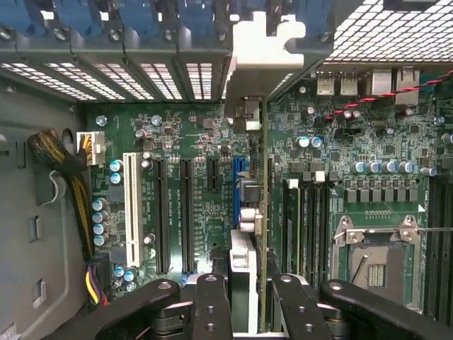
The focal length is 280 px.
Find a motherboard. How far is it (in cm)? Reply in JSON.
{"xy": [352, 173], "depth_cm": 22.6}
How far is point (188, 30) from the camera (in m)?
0.10
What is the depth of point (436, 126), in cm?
22.8
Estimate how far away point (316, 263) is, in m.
0.23
